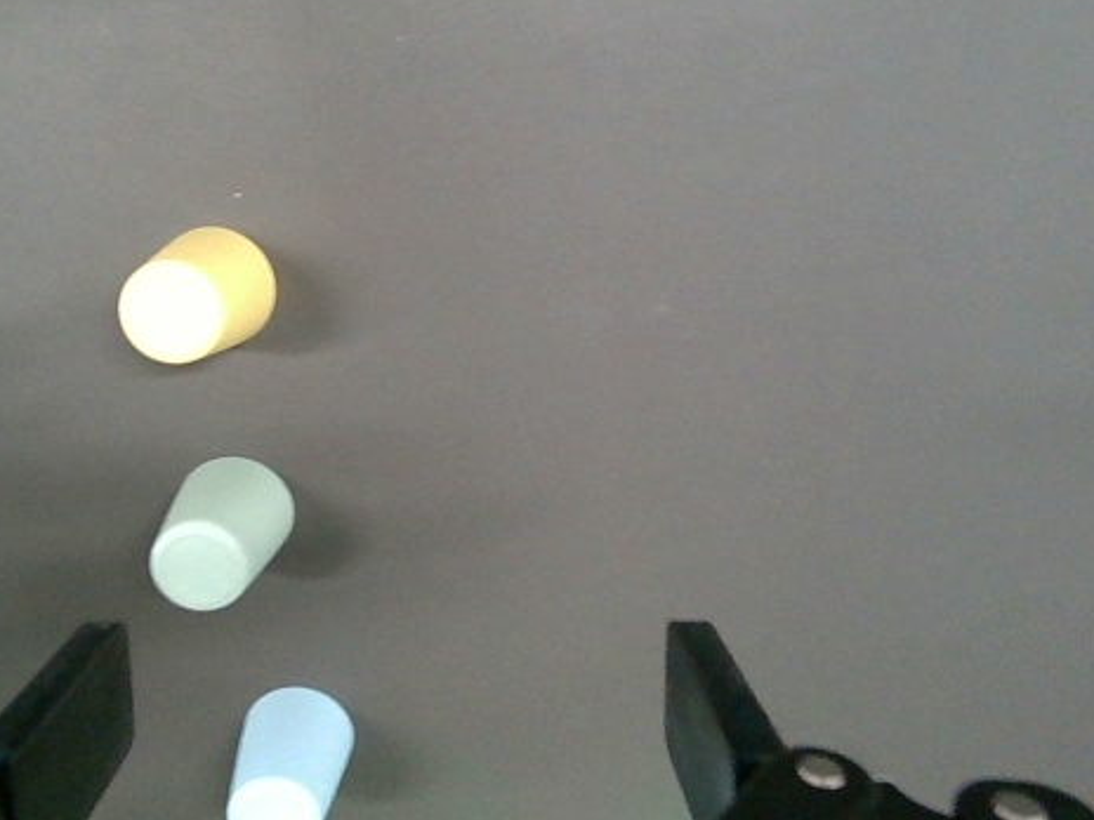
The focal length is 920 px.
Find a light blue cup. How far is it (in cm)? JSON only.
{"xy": [288, 771], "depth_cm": 56.0}
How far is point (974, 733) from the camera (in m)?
0.632
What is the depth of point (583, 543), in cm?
60.5
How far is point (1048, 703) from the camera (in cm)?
62.6
